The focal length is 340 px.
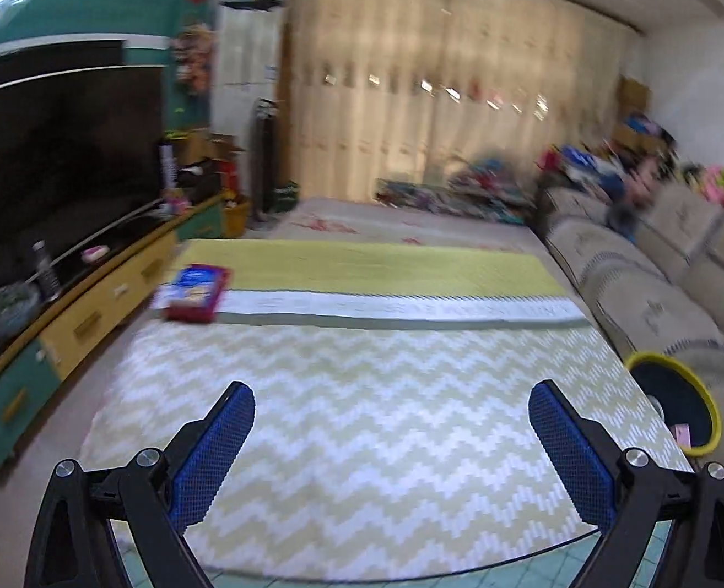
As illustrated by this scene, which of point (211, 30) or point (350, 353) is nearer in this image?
point (350, 353)

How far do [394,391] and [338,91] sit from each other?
278.7cm

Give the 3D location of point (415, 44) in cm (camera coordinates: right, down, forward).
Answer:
(39.4, -203.4, 218.1)

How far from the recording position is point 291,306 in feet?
1.398

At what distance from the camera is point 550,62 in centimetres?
197.8

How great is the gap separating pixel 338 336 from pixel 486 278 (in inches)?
10.36

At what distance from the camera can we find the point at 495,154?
256.4 centimetres

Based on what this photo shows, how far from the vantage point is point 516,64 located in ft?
6.818

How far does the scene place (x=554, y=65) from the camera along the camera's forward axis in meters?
1.981

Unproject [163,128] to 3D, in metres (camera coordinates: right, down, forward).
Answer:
(-1.208, -0.981, 1.602)

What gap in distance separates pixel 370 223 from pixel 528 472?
2.065 m

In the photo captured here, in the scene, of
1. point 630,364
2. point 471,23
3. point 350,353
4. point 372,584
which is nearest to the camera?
point 372,584

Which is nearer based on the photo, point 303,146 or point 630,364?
point 630,364

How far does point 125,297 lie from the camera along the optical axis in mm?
1284

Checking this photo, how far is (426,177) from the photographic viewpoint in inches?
110.15

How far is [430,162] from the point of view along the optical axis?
2736mm

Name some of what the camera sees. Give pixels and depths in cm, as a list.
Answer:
- table [391,426]: 28.6 cm

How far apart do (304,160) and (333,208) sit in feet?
2.176
